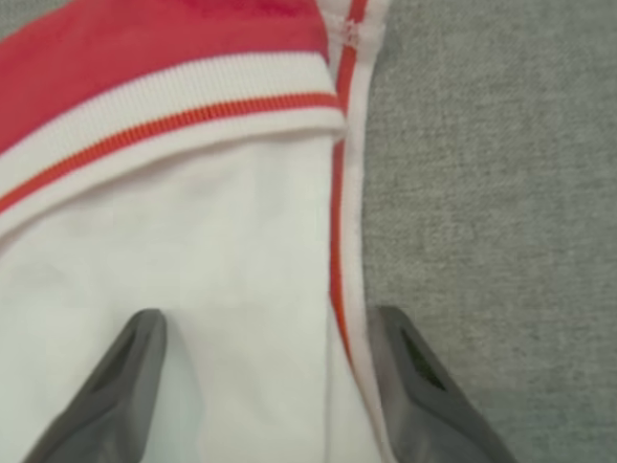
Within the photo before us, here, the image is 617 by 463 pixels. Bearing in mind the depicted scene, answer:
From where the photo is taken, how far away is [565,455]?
98 millimetres

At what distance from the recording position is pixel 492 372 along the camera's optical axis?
0.336 feet

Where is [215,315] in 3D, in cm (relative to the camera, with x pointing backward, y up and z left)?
(-10.3, -1.7, 1.9)

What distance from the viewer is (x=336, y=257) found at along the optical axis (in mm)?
108

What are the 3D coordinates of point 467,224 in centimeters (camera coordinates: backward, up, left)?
(-11.1, 0.1, -3.2)

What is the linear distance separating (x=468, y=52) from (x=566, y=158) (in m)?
0.031

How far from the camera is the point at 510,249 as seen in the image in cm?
10.8

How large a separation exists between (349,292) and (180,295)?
3.6cm

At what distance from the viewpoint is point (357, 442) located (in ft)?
0.328

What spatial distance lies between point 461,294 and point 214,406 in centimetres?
5.4

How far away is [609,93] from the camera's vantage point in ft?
0.378

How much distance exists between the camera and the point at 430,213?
11.2 cm

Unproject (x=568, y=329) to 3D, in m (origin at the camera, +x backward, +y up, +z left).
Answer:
(-0.103, -0.019, -0.050)

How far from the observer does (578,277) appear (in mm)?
106

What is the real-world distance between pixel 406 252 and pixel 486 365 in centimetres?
2.7

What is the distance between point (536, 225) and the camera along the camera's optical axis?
0.109 m

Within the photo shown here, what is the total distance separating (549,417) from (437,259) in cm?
3.6
